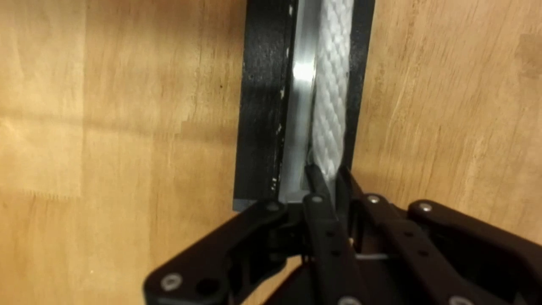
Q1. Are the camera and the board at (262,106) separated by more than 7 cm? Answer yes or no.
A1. yes

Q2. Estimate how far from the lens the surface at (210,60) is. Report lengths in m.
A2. 0.228 m

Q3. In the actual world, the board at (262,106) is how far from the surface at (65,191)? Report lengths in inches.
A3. 7.4 in

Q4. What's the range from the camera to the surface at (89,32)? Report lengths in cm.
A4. 22.8 cm

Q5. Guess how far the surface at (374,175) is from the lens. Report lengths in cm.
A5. 23.8 cm

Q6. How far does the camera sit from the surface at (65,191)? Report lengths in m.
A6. 0.252 m

